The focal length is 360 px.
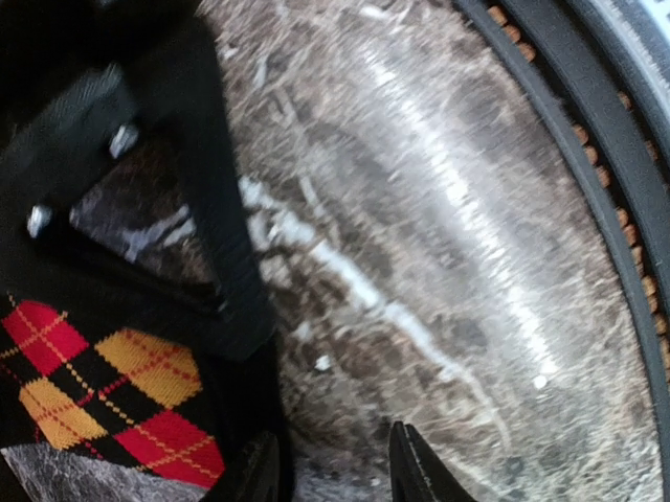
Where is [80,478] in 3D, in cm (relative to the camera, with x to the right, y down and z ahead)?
(-11.6, 10.7, 11.8)

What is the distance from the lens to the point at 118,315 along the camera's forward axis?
6.5 cm

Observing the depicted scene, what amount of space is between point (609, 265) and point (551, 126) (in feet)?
0.16

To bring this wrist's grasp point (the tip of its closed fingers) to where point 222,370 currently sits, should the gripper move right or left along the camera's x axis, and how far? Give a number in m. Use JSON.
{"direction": "left", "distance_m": 0.033}

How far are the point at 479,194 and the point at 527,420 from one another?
3.00 inches

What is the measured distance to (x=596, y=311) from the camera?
0.310 ft

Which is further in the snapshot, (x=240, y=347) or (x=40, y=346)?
(x=40, y=346)

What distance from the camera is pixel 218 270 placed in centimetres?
7.8

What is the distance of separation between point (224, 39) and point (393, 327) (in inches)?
4.36

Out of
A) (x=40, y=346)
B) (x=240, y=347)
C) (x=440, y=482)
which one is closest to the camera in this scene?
(x=440, y=482)

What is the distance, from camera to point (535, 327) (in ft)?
0.32

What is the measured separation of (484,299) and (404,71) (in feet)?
0.24

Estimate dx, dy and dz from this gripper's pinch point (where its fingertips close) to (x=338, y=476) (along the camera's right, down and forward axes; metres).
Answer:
(0.002, 0.021, 0.012)

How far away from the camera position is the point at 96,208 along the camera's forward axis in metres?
0.11

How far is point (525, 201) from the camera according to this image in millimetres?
97

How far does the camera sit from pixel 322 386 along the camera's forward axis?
0.10m

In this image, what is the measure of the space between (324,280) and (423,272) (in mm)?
29

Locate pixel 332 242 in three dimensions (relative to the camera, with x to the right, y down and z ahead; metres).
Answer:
(0.002, -0.003, 0.104)

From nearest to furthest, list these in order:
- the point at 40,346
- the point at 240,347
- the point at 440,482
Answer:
1. the point at 440,482
2. the point at 240,347
3. the point at 40,346

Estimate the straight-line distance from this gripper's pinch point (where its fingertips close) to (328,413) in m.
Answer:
0.01

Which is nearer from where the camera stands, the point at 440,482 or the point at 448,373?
the point at 440,482

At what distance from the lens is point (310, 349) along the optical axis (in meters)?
0.10

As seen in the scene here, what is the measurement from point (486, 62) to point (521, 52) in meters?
0.01

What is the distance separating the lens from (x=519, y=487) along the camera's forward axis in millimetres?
98

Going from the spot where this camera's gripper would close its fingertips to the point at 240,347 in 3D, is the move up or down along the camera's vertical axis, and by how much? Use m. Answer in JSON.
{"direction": "up", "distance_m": 0.029}

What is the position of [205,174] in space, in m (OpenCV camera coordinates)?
(-0.023, -0.015, 0.066)

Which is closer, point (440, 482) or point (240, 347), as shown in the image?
point (440, 482)
